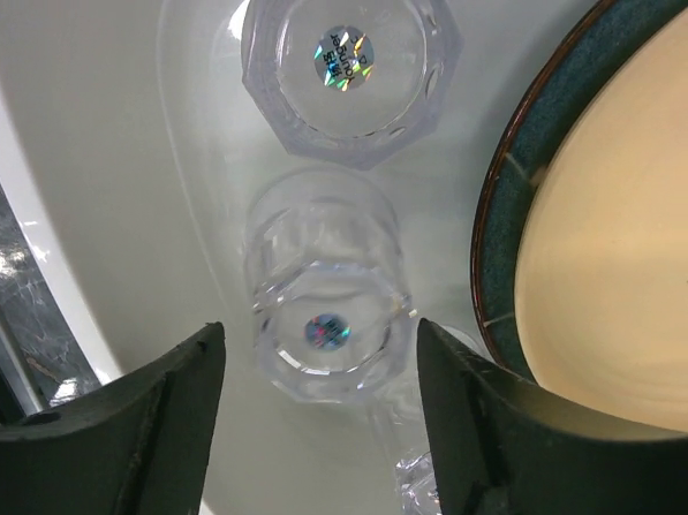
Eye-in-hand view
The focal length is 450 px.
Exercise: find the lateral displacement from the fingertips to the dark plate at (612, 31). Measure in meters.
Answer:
0.086 right
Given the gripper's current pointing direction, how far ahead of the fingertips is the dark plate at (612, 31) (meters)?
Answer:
0.057
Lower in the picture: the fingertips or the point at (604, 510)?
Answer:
the point at (604, 510)
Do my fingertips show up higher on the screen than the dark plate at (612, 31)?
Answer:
no
